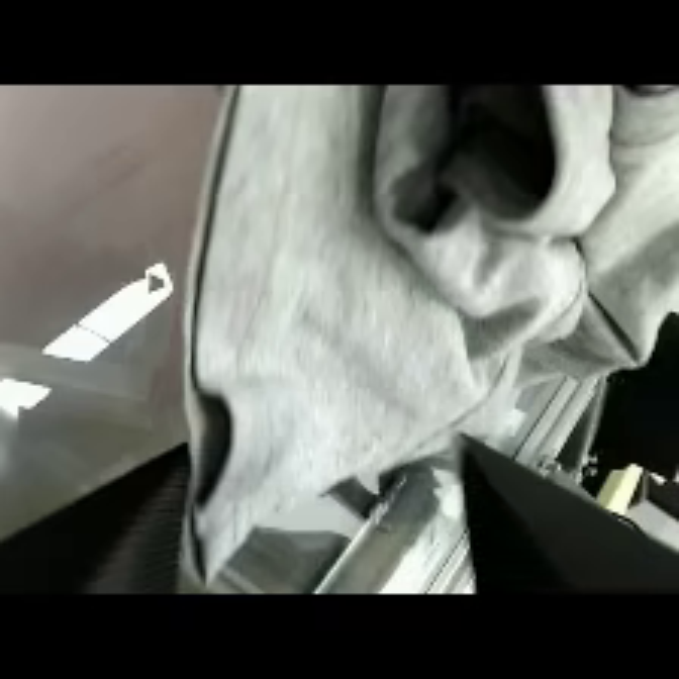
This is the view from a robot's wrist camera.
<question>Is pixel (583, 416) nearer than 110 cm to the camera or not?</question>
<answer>yes</answer>
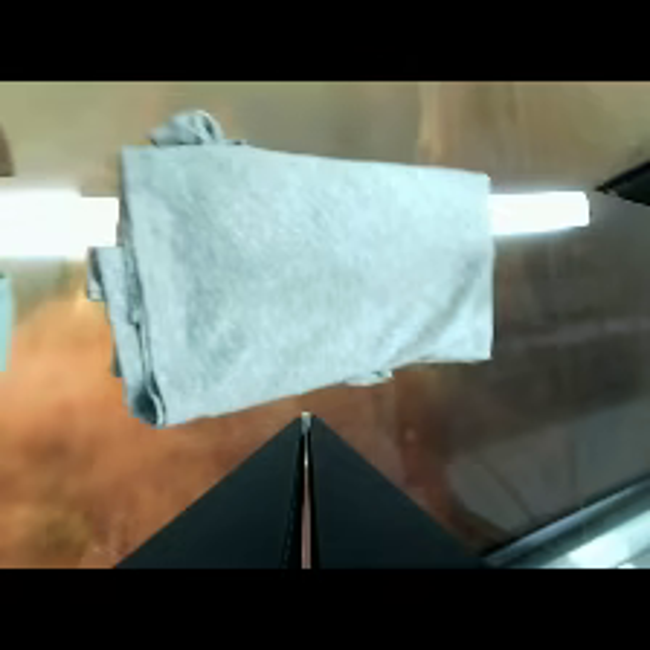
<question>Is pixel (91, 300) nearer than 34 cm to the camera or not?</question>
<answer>no</answer>
